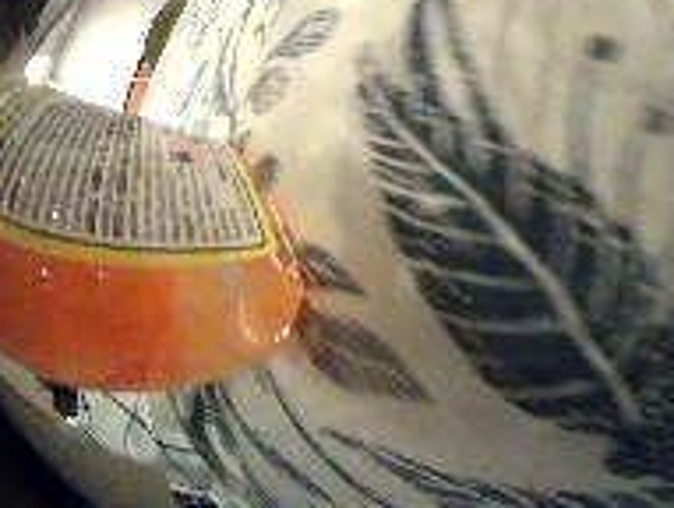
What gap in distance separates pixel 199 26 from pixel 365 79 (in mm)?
285

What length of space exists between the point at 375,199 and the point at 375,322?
2.4 cm

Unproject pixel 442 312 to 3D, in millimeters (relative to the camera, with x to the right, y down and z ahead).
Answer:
(17, 11, 44)

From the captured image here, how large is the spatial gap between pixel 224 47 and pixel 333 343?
0.164 meters

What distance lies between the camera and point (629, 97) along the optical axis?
0.058 ft

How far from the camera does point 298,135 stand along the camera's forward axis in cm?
6.8

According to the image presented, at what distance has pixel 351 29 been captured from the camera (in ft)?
0.172

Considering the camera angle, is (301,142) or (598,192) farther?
(301,142)

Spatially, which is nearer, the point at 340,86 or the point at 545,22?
the point at 545,22

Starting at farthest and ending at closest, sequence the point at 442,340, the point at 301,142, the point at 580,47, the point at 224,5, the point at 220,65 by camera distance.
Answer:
1. the point at 224,5
2. the point at 220,65
3. the point at 301,142
4. the point at 442,340
5. the point at 580,47

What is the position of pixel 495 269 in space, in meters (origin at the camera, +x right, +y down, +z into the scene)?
(0.023, 0.004, 0.037)

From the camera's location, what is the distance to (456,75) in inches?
1.41

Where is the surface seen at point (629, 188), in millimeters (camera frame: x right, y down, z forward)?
(38, -4, 22)

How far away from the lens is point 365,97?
51 millimetres

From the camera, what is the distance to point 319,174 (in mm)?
62

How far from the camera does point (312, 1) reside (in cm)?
6.5

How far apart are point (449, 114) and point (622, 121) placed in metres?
0.028

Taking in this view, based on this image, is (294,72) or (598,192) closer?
(598,192)

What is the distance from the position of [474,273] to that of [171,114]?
0.266 meters

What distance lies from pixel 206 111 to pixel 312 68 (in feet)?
0.309

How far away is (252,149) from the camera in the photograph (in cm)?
8.6

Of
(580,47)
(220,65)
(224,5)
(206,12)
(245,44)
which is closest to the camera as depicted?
(580,47)

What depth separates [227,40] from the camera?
121 mm
